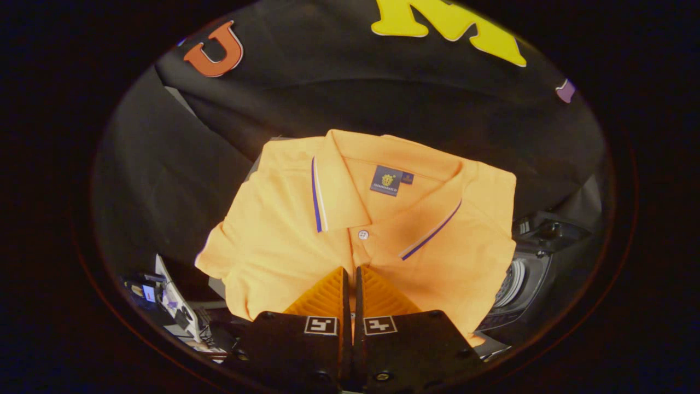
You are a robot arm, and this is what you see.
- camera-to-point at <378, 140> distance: 18.4cm
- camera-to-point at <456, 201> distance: 16.3cm
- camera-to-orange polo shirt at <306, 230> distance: 17.5cm
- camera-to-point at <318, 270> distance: 15.2cm
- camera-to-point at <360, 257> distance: 15.4cm
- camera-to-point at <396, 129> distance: 55.8cm
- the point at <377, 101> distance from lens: 43.5cm
